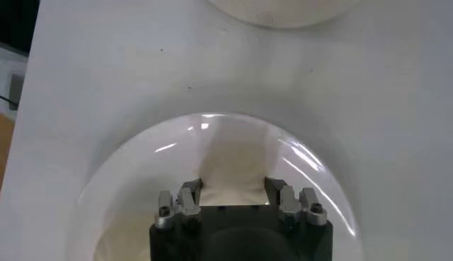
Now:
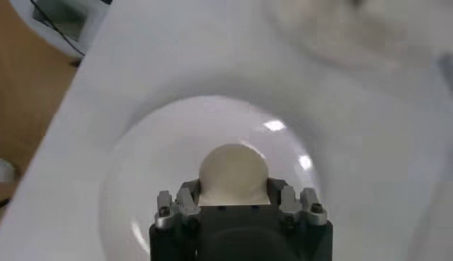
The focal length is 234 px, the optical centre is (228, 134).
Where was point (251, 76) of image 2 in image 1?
[210, 82]
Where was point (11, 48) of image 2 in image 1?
[5, 144]
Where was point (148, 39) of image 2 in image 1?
[79, 83]
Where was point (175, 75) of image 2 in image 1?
[122, 112]
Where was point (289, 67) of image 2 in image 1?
[250, 56]
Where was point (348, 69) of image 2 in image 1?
[323, 34]
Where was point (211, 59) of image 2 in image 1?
[156, 80]
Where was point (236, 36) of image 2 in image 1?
[177, 44]
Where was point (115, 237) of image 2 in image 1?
out of view
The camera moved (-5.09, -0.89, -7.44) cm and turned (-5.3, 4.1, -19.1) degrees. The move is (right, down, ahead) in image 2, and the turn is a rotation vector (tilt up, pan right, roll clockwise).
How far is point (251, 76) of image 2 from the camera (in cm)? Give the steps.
In image 1: (210, 82)
Lens distortion: small
Without the rotation = (210, 82) rotated by (5.3, -4.1, 19.1) degrees = (215, 53)
Parallax in x = 215 - 251 = -36 px
Pixels from centre = 215 - 228 = -13 px
Depth = (focal length · move right - pixels from centre · move ahead) / parallax = (234 · (-5.09) - (-13) · (-7.44)) / (-36) = (-1191.06 - 96.72) / (-36) = -1287.78 / (-36) = 35.8 cm
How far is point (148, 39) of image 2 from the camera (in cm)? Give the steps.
In image 1: (79, 83)
Lens distortion: small
Without the rotation = (79, 83) rotated by (5.3, -4.1, 19.1) degrees = (80, 4)
Parallax in x = 80 - 148 = -68 px
Pixels from centre = 80 - 228 = -148 px
Depth = (focal length · move right - pixels from centre · move ahead) / parallax = (234 · (-5.09) - (-148) · (-7.44)) / (-68) = (-1191.06 - 1101.12) / (-68) = -2292.18 / (-68) = 33.7 cm
